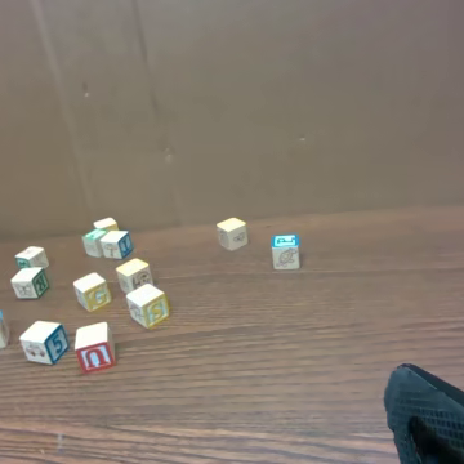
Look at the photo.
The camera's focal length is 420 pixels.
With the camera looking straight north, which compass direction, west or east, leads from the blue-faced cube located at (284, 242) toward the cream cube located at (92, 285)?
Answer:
west
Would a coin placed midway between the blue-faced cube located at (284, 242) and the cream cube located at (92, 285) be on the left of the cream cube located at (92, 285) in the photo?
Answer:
no
